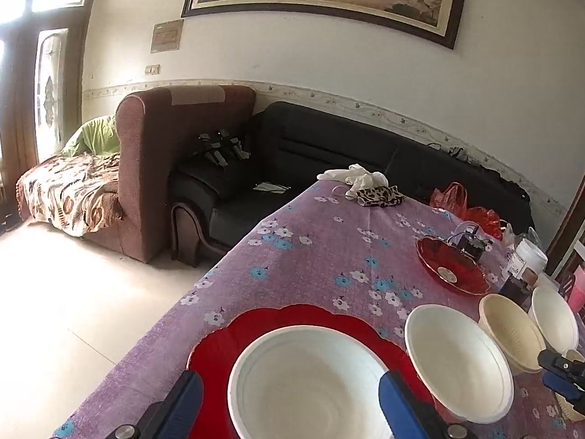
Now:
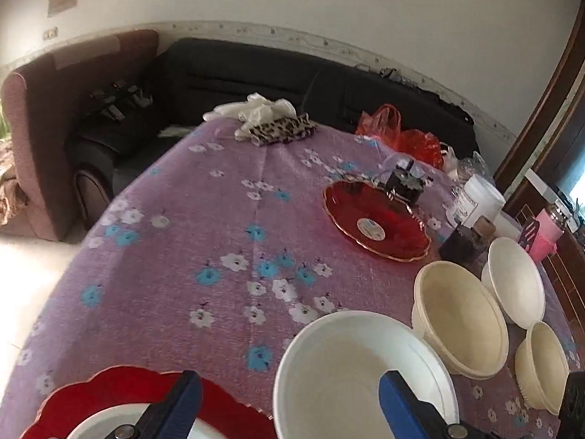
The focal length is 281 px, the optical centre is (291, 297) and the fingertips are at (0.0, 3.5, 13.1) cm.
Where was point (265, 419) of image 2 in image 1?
[400, 350]
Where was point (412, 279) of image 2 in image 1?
[477, 305]
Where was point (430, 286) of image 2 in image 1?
[489, 311]
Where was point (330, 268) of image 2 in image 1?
[421, 293]
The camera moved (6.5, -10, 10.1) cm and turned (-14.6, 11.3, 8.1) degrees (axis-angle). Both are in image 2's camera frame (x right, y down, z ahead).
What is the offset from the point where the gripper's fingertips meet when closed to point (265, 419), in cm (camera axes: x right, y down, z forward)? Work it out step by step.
Match in image 1: (400, 350)
Lens distortion: small
Without the rotation = (400, 350) rotated by (14.6, -11.3, -8.1) degrees = (340, 266)
Disparity in y = 266 − 419 = -153 px
Pixels from centre = 266 − 297 = -31 px
Depth = (focal length × move down − pixels from centre × move ahead) ÷ disparity = (281 × (-10) − (-31) × 10.1) ÷ (-153) = (-2810 − (-313.1)) ÷ (-153) = -2496.9 ÷ (-153) = 16.3 cm
Right of the camera ≈ -1.7 cm
Down from the camera ≈ 7.6 cm
From the fingertips = (right, down, depth) − fingertips = (-1.7, 7.6, 16.3) − (0.0, 3.5, 13.1) = (-1.7, 4.1, 3.2) cm
Would the fingertips close on that exact spot? no
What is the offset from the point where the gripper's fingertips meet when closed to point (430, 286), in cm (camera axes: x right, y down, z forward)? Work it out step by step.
Match in image 1: (489, 311)
Lens distortion: large, but it mostly cancels out here
Without the rotation = (489, 311) rotated by (14.6, -11.3, -8.1) degrees = (415, 219)
Disparity in y = 219 − 286 = -67 px
Pixels from centre = 219 − 297 = -78 px
Depth = (focal length × move down − pixels from centre × move ahead) ÷ disparity = (281 × (-10) − (-78) × 10.1) ÷ (-67) = (-2810 − (-787.8)) ÷ (-67) = -2022.2 ÷ (-67) = 30.2 cm
Right of the camera ≈ 16.4 cm
Down from the camera ≈ -1.3 cm
From the fingertips = (right, down, depth) − fingertips = (16.4, -1.3, 30.2) − (0.0, 3.5, 13.1) = (16.4, -4.8, 17.1) cm
Would the fingertips close on that exact spot? no
